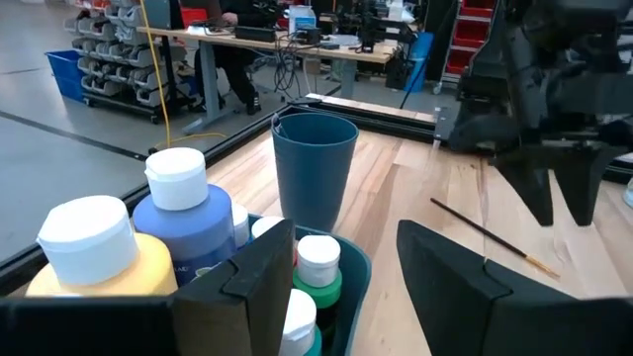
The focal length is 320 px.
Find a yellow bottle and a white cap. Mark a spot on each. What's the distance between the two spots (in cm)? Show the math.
Yellow bottle: pixel (109, 261), depth ≈ 11.4 cm
White cap: pixel (86, 241), depth ≈ 10.5 cm
Offset across the image ≈ 0.9 cm
Depth offset = 11.4 - 10.5 = 0.9 cm
Total distance = √(offset across the image² + depth offset²) = √(0.9² + 0.9²) = 1.3 cm
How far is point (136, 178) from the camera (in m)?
2.012
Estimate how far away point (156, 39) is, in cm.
253.0
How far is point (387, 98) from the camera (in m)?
3.332
